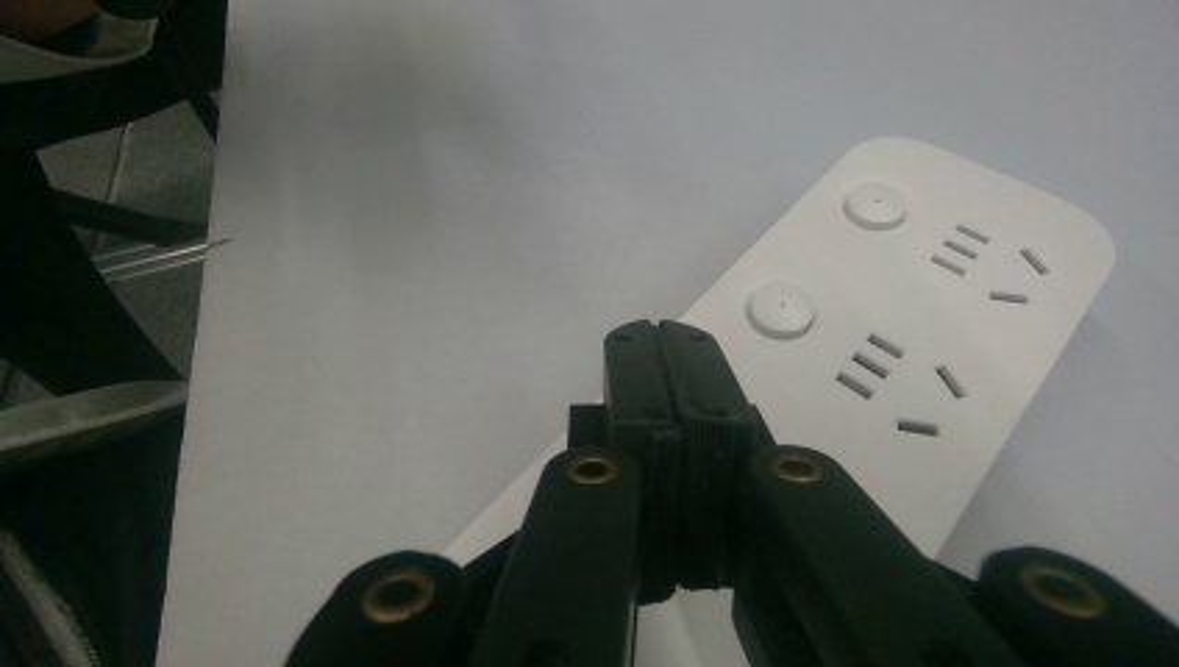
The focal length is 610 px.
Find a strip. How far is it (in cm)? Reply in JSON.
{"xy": [957, 318], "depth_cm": 13.5}
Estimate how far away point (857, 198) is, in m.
0.156
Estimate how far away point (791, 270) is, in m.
0.147
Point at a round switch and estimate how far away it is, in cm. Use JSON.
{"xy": [779, 309], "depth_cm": 13.8}
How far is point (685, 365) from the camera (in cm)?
8.6
